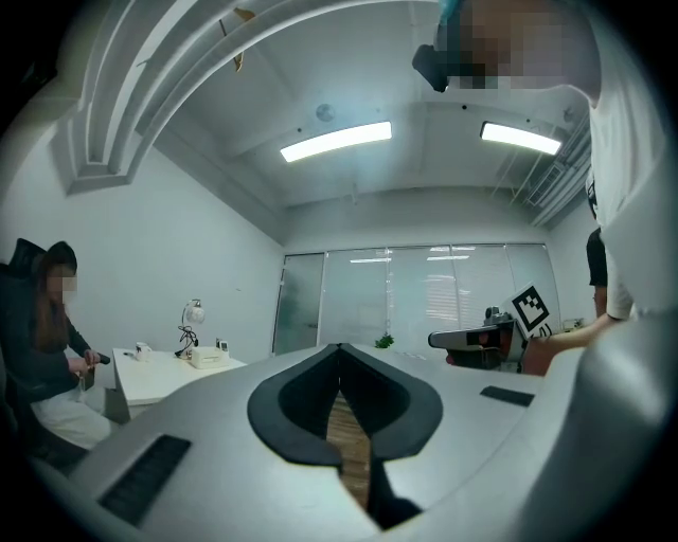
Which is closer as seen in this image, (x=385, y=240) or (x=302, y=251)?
(x=385, y=240)

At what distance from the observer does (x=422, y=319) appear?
6.990ft

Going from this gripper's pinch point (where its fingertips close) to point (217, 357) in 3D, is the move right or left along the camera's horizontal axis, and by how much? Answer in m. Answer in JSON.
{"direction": "left", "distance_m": 0.753}

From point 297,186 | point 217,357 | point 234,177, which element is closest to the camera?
point 217,357

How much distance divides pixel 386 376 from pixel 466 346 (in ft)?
0.658

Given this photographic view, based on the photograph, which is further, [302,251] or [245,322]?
[302,251]

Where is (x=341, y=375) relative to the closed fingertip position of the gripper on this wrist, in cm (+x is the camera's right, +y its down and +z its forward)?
(-0.5, 2.1, -1.1)

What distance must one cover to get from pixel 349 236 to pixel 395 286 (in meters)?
1.225

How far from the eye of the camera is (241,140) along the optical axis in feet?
5.288

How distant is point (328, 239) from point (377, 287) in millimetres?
1291

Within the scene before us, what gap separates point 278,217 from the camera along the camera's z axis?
3.270 m

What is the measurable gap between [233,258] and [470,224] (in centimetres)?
386.8

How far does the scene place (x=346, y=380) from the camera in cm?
9.4

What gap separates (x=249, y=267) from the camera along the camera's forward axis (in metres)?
2.370

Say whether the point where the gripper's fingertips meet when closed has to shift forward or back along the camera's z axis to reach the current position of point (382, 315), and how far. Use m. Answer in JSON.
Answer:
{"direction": "forward", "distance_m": 2.208}

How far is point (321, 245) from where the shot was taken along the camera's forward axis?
3039 millimetres

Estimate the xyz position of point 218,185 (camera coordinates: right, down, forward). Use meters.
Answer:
(-1.754, -1.227, 1.885)

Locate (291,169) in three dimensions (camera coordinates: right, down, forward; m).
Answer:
(-0.780, -1.688, 2.421)

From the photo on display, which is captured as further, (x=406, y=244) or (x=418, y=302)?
(x=406, y=244)

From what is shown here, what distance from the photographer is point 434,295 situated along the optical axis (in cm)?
217.0

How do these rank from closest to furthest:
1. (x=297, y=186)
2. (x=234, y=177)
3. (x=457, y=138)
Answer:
(x=457, y=138)
(x=234, y=177)
(x=297, y=186)

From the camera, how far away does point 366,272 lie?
8.599ft

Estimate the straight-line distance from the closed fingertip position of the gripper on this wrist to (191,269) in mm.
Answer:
2182

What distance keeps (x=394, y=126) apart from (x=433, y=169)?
1.033 metres

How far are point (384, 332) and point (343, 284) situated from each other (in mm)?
1009

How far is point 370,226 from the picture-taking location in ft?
9.318

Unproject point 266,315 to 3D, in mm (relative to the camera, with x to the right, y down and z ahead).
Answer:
(-1268, 848, 2651)
